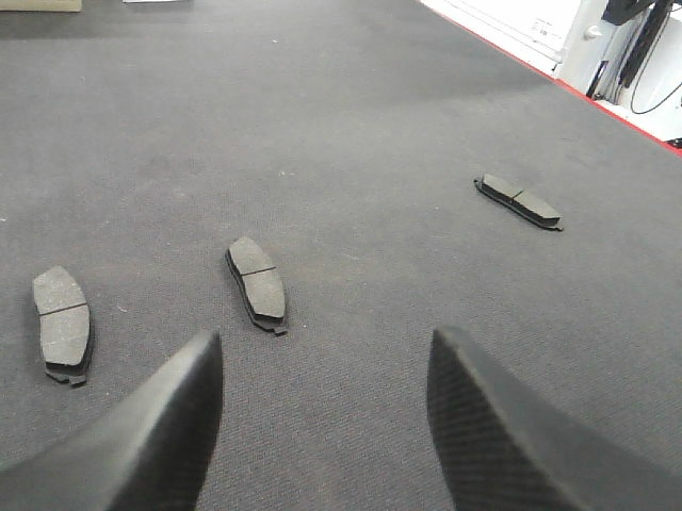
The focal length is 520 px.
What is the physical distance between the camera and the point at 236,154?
624 mm

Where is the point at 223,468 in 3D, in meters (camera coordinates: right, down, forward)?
(-0.065, 0.151, 0.338)

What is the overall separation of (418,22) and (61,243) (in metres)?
0.931

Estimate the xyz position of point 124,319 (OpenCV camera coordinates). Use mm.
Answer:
(-157, 68, 415)

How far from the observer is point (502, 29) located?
1.124 metres

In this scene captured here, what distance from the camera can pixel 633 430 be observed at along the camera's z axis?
1.339 feet

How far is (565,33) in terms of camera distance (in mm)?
993

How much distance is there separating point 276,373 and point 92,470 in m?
0.335

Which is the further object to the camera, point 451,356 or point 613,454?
point 451,356

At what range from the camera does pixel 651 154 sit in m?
0.790

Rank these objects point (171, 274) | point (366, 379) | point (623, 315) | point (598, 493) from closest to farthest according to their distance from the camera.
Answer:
point (598, 493), point (366, 379), point (171, 274), point (623, 315)

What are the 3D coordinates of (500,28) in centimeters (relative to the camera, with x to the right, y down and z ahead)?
(37.5, -43.9, 112.9)

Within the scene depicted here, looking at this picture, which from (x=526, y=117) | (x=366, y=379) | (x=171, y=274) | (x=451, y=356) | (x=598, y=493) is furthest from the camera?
(x=526, y=117)

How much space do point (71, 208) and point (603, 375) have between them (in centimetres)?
50.2

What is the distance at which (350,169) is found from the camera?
636 millimetres

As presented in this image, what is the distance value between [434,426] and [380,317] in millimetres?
342

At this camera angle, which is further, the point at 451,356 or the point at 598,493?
the point at 451,356

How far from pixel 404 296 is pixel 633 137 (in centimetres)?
57.6

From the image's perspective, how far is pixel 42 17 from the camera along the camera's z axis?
2.842ft

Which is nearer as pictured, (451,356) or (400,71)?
(451,356)

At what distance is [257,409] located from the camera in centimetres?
37.3

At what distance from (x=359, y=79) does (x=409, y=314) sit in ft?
1.682

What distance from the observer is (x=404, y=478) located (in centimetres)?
35.1
